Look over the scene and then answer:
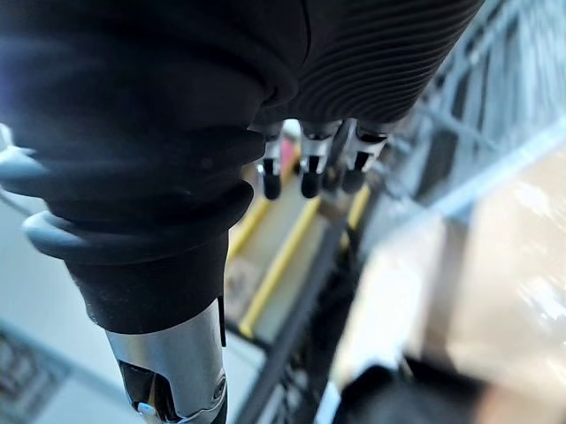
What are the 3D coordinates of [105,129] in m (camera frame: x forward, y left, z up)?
(0.041, 0.026, 0.015)

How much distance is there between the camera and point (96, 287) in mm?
61

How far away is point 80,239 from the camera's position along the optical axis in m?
0.052

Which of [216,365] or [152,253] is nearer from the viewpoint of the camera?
[152,253]

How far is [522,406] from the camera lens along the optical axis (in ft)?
0.543

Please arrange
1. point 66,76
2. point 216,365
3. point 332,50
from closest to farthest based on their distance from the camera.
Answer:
1. point 66,76
2. point 332,50
3. point 216,365

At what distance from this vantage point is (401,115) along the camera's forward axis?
8.6cm

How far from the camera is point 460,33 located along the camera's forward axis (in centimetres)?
6.2

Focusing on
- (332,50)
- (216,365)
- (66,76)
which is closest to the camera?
(66,76)

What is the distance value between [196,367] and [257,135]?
0.070m

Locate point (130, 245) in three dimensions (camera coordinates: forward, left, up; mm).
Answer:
(53, 29, -4)

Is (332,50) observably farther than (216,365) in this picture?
No

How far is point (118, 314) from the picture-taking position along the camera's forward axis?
0.064m

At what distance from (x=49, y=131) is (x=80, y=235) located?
0.020 m

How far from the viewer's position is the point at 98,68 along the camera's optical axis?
3.6cm

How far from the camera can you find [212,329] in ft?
0.262

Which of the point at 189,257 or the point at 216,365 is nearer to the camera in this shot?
the point at 189,257

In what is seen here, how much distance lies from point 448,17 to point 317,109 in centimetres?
3.6

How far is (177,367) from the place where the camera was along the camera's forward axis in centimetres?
7.7

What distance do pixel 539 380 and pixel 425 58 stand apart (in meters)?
0.221

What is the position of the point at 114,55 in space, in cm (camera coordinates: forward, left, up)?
(3.6, 2.2, 2.3)
